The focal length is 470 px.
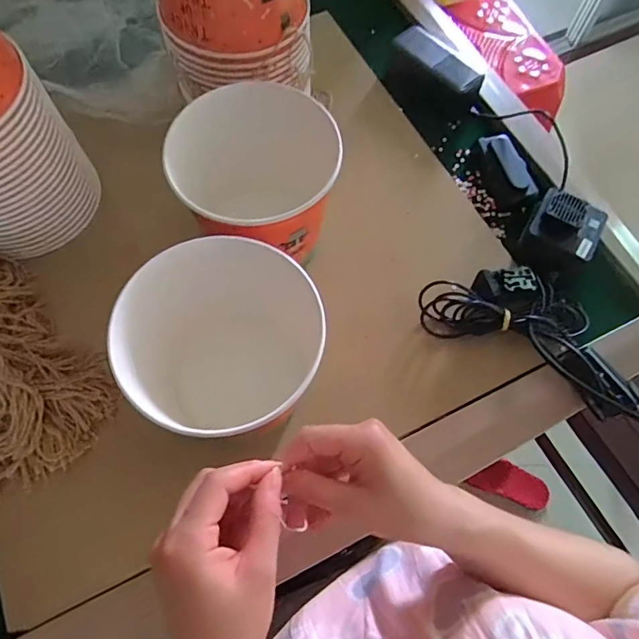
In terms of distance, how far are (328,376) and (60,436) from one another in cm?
26.4

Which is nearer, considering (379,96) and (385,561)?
(385,561)

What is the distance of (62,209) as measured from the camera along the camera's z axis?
0.52 metres

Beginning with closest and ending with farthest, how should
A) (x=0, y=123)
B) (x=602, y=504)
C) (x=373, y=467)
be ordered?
(x=373, y=467) < (x=0, y=123) < (x=602, y=504)

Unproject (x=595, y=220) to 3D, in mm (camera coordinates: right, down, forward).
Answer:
(309, -110, 525)

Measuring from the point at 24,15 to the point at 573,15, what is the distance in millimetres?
2091

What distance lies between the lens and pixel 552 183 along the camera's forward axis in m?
0.59

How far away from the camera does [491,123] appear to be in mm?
645

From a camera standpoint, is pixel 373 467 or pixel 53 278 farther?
pixel 53 278

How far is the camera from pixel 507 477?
45.91 inches

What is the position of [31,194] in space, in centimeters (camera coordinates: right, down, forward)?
(-29.4, -12.7, 48.0)

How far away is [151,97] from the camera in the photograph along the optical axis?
0.58 m

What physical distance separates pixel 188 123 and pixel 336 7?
1.450 ft

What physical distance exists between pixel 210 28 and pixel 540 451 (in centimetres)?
102.9

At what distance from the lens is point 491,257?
535 mm

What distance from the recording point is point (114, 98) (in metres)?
0.57

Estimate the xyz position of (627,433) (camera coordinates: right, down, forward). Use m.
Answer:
(0.518, 0.191, 0.791)

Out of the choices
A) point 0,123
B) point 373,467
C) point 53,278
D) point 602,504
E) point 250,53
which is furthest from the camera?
point 602,504

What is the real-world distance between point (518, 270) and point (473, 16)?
2.597 feet

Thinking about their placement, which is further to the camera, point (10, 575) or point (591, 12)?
point (591, 12)

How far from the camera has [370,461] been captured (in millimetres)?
293

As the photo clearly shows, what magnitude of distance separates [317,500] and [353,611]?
160 millimetres

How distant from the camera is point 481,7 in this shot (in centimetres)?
101.4
